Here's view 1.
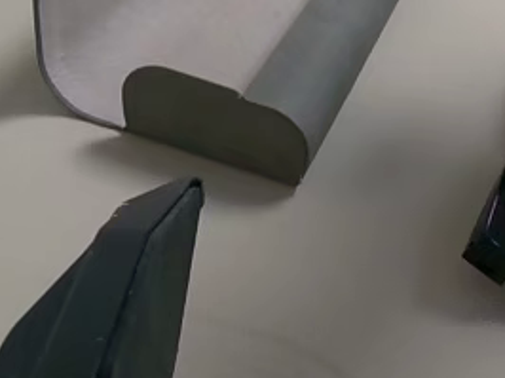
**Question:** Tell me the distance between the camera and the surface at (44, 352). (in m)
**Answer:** approximately 0.086 m

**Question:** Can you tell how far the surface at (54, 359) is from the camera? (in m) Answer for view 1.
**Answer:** approximately 0.085 m

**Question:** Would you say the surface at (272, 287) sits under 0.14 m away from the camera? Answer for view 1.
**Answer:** nope

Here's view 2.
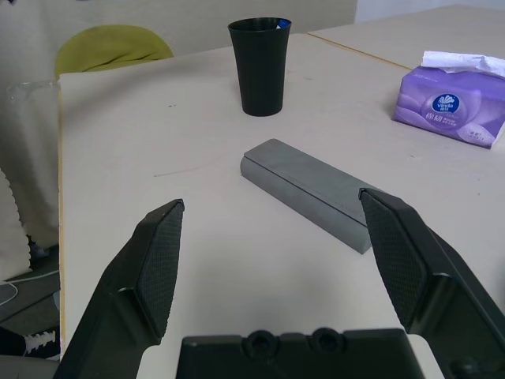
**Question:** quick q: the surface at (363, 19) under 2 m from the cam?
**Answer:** yep

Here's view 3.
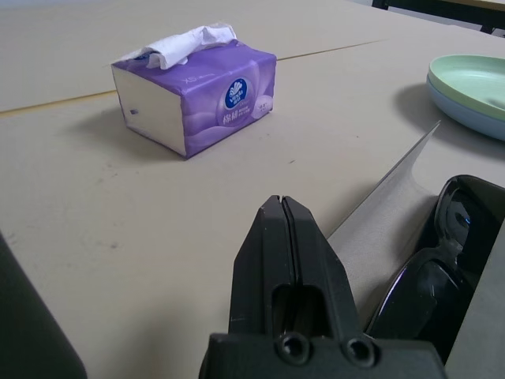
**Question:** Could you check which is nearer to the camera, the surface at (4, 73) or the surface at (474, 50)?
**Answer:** the surface at (4, 73)

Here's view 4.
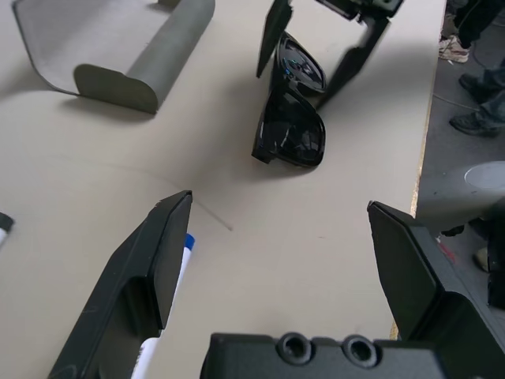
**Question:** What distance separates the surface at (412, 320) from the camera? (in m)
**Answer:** approximately 0.087 m

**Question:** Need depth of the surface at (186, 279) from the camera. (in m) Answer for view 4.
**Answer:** approximately 0.160 m

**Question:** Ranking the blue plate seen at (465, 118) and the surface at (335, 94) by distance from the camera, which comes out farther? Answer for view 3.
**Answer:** the surface at (335, 94)

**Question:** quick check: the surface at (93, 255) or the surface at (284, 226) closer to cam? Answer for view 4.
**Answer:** the surface at (93, 255)

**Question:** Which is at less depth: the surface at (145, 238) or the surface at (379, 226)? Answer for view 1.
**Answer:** the surface at (145, 238)

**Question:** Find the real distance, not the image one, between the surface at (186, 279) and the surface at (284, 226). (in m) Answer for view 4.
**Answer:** approximately 0.066 m

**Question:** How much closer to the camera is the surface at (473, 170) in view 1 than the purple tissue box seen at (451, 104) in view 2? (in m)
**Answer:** 0.127 m

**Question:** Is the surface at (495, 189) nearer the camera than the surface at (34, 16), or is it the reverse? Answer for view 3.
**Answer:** the surface at (495, 189)

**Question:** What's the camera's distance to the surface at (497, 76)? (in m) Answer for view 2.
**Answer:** approximately 0.349 m

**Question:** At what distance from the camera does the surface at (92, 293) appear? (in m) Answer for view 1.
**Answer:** approximately 0.094 m

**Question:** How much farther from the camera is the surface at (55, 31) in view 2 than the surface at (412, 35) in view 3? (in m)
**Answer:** 0.356 m

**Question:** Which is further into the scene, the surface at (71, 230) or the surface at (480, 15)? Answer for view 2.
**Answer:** the surface at (480, 15)

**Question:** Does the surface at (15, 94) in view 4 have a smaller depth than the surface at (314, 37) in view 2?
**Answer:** yep

